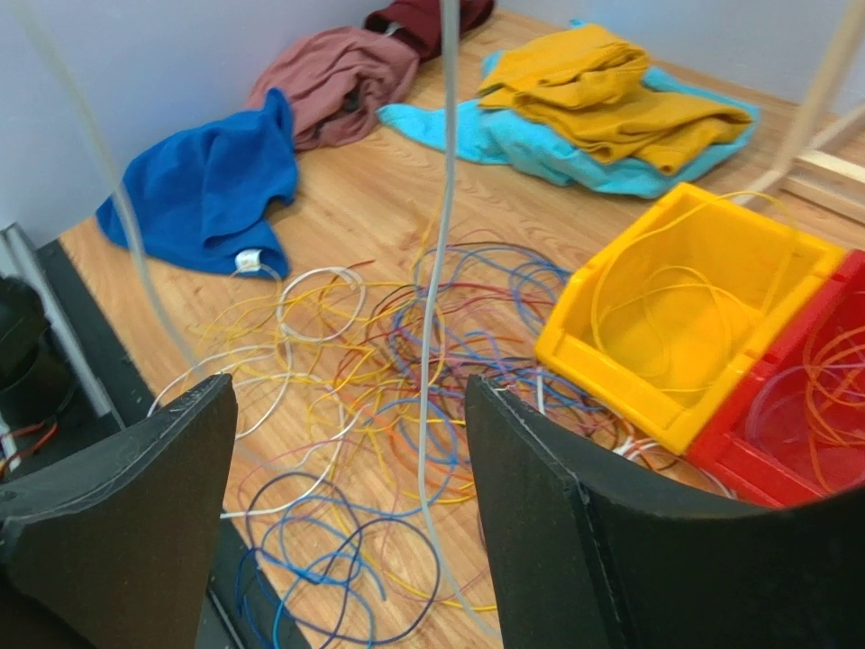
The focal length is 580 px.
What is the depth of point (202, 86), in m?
0.756
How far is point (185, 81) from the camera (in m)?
0.741
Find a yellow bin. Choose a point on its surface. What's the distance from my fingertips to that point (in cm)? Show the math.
Where the fingertips would meet: pixel (347, 389), depth ≈ 14.9 cm
Yellow bin: pixel (679, 303), depth ≈ 47.5 cm
Ahead = object depth − fingertip depth = 47.5 − 14.9 = 32.6 cm
Right of the fingertips ≈ 27.2 cm
Down from the fingertips ≈ -3.3 cm
Straight-line distance = √(ahead² + right² + down²) = √(32.6² + 27.2² + (-3.3)²) = 42.6 cm
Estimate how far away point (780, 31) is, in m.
0.589
